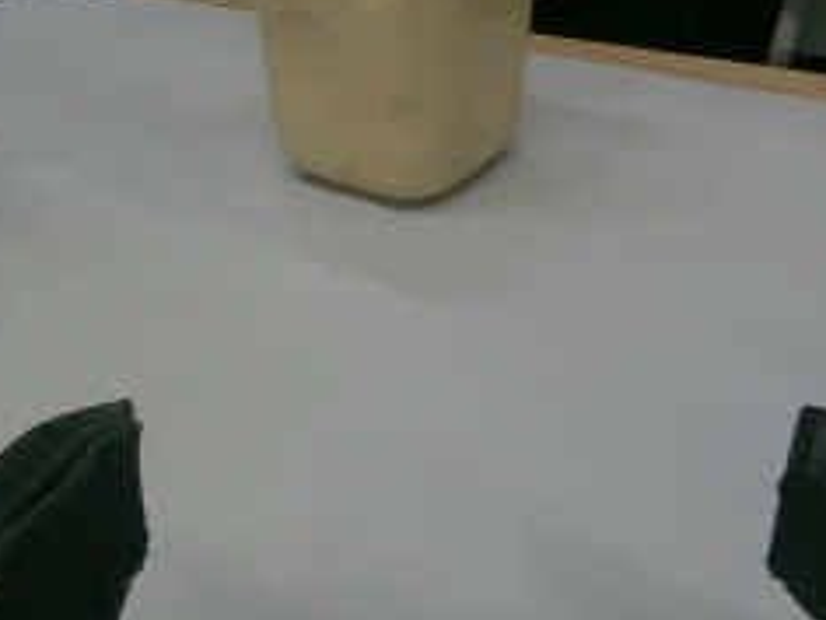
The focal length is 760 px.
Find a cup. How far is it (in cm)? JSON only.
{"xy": [400, 71], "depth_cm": 25.4}
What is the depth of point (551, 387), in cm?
21.4
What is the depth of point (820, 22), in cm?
144.4
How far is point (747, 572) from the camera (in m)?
0.166
